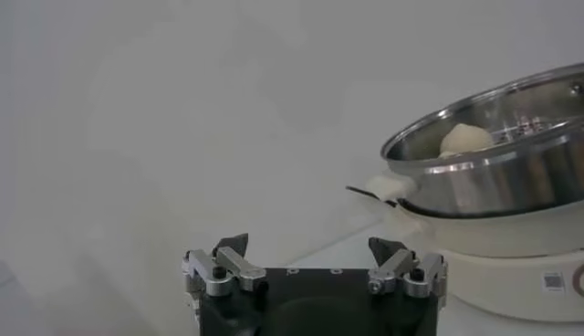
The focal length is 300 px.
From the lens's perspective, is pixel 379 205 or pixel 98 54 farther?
pixel 379 205

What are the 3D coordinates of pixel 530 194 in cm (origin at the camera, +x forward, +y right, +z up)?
(29.1, 23.2, -2.4)

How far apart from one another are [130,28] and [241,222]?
44.2cm

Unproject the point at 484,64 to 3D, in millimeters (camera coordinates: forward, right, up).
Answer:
(675, 433, 238)

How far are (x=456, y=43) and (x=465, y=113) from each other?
0.823 feet

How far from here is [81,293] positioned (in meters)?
0.613

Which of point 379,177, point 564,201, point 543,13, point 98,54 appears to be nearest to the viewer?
point 564,201

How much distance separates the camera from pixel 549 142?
0.272m

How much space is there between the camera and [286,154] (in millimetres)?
660

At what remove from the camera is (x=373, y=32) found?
63.9cm

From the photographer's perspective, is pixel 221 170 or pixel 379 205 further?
pixel 379 205

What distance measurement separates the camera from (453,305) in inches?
16.53

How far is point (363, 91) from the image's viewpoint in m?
0.661

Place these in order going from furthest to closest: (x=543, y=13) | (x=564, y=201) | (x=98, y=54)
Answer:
1. (x=543, y=13)
2. (x=98, y=54)
3. (x=564, y=201)

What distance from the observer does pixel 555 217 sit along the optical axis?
28.7 centimetres

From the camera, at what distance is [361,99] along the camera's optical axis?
664mm

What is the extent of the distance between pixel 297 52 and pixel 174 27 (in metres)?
0.246

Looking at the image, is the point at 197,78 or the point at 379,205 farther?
the point at 379,205

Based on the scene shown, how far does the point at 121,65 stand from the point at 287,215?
0.452 m

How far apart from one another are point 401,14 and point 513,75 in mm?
302

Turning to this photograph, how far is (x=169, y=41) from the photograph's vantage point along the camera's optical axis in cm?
57.9

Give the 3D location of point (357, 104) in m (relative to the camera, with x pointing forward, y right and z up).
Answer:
(0.665, 0.141, 0.143)

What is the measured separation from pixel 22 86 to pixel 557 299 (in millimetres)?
847
